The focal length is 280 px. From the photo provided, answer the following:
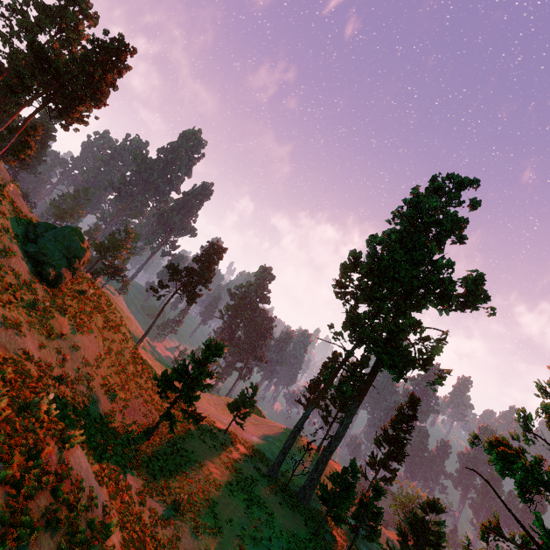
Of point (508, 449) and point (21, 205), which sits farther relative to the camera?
point (21, 205)

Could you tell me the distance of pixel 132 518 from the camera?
13.3 m

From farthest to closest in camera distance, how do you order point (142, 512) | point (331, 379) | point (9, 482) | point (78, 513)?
point (331, 379), point (142, 512), point (78, 513), point (9, 482)

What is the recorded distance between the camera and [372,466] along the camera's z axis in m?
39.6

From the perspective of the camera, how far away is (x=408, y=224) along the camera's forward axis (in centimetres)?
3129

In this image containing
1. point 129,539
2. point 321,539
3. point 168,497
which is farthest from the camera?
point 321,539

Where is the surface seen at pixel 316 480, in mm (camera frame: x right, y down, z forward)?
(4133, 20062, 27354)

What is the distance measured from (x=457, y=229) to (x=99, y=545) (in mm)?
39175

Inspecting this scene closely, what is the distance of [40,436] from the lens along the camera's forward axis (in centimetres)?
815

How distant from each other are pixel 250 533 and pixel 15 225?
78.8 feet

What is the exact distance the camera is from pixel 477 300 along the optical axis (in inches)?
1066

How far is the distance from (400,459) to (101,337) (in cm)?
3875

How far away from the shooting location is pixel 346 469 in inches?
898

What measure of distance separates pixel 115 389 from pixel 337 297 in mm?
23897

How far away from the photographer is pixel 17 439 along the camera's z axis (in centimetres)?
733

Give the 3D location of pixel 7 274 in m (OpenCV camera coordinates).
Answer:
(-13.83, -0.05, 14.52)

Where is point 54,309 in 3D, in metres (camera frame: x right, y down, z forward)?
(-13.65, 2.17, 17.40)

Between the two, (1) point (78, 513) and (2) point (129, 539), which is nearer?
(1) point (78, 513)

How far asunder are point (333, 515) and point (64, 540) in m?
22.6

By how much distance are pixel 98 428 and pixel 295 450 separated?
31.7 meters

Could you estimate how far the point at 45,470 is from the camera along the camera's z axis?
25.1ft

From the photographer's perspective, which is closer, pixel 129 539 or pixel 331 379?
pixel 129 539

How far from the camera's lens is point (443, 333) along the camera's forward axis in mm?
25545
